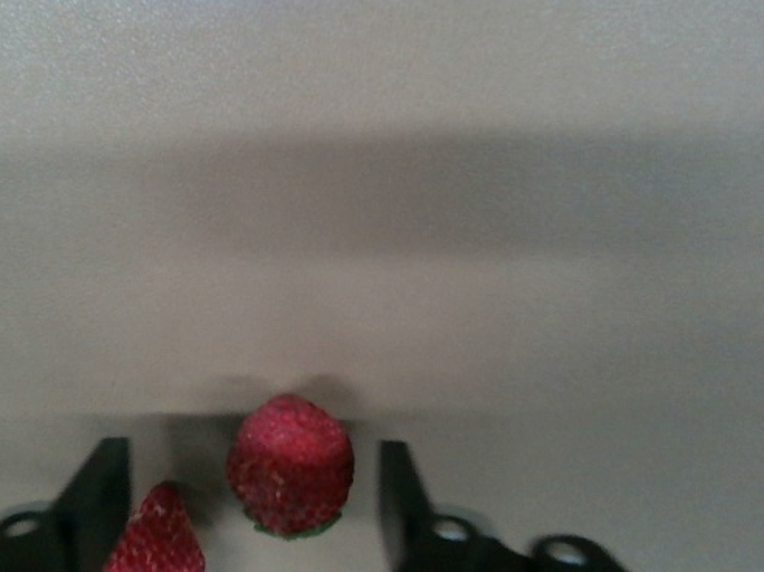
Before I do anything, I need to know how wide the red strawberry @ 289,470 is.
3.0cm

